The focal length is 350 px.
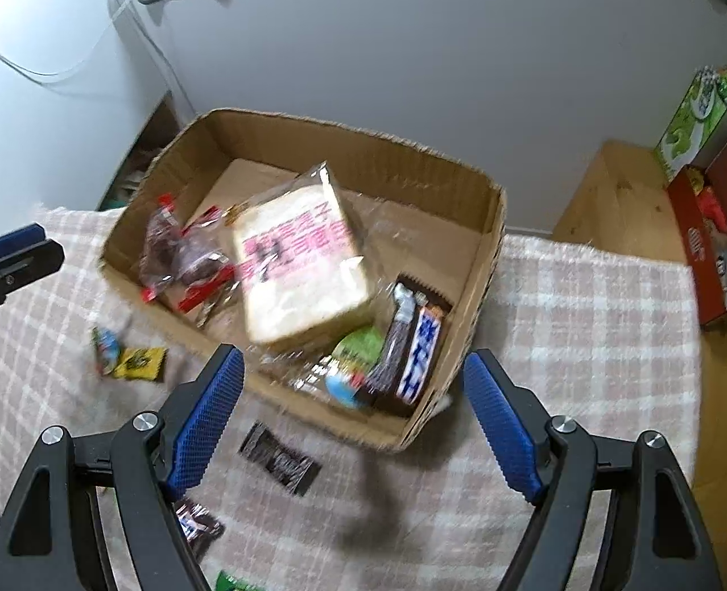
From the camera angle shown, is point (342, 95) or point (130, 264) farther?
point (342, 95)

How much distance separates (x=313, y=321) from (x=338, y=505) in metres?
0.122

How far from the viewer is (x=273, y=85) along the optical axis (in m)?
0.591

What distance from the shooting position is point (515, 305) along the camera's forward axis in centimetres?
22.8

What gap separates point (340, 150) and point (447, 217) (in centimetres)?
9.2

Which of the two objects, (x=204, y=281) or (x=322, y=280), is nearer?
(x=322, y=280)

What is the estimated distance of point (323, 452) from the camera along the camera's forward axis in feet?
0.693

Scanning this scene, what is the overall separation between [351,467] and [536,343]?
0.479 ft

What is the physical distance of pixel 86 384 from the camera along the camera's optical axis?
24.4 cm

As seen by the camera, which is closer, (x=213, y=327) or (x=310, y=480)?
(x=310, y=480)

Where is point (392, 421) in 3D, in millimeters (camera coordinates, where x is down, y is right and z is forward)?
(77, 18, 206)

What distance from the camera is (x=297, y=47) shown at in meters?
0.502

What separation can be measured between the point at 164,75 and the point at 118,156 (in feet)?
0.716

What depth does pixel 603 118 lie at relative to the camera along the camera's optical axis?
1.664 feet

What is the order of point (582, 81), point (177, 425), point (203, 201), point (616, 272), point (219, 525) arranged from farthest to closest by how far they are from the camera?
point (582, 81) > point (203, 201) > point (616, 272) > point (219, 525) > point (177, 425)

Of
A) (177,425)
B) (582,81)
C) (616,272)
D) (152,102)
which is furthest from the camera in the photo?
(152,102)

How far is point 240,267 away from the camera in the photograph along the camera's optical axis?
220mm

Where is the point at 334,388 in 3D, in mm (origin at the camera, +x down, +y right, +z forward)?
(53, -16, 194)

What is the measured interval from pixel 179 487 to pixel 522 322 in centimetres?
22.0

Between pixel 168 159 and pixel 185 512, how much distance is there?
0.902 ft

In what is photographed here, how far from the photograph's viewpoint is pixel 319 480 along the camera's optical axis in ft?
0.672

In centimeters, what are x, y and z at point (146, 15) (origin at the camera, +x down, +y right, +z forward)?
(-52.9, -42.0, 41.2)

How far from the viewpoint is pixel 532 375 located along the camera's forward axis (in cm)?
21.0
